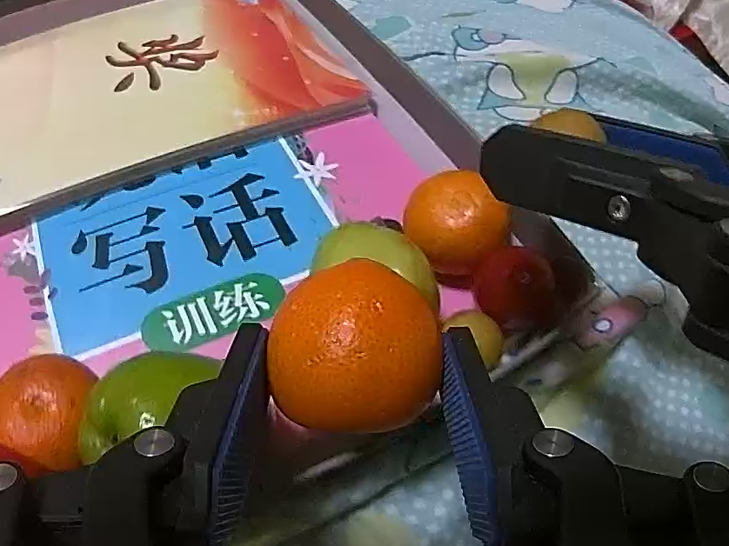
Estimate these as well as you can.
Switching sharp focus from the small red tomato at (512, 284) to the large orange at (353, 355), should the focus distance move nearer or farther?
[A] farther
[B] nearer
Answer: [B] nearer
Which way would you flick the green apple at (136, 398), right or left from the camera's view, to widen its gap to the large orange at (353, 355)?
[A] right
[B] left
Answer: [B] left
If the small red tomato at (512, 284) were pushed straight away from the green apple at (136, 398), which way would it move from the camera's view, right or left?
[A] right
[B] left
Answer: [A] right
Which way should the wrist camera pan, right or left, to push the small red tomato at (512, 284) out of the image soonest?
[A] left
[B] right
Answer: [A] left
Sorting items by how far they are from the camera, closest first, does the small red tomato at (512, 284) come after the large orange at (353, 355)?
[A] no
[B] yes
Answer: [B] yes
